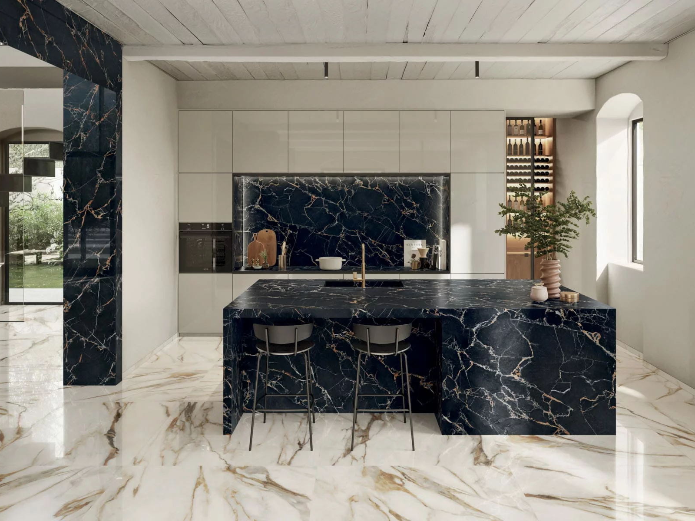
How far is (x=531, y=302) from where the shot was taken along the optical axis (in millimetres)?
3203

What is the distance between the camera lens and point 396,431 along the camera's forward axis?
319 cm

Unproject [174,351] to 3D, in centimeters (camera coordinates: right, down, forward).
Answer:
(-169, 89, 512)

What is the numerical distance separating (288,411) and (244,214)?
2941 millimetres

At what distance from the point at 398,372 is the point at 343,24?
2504mm

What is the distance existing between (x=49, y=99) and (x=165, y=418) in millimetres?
5509

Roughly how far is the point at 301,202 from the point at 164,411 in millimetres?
2921

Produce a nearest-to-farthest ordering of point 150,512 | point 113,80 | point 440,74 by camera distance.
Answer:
point 150,512 → point 113,80 → point 440,74

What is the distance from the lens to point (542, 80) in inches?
210

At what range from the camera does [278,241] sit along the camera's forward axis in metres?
5.86

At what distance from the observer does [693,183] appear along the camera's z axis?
3.78 metres

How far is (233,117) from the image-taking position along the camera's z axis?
17.8 feet

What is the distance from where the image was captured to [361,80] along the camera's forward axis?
5346 mm

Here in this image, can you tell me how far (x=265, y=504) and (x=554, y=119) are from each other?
17.6ft

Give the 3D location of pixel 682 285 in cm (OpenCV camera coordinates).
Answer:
(258, 19, 393)

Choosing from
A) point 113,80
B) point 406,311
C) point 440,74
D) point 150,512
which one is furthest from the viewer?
point 440,74

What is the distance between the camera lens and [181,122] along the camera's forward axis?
546 cm

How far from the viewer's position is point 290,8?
3478 mm

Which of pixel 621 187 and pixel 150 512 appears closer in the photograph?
pixel 150 512

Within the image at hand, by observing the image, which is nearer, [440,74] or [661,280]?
[661,280]

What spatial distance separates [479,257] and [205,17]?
3.41 m

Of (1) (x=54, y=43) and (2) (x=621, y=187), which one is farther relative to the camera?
(2) (x=621, y=187)

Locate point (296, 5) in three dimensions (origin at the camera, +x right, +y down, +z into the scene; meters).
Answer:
(-0.34, -1.68, 3.42)
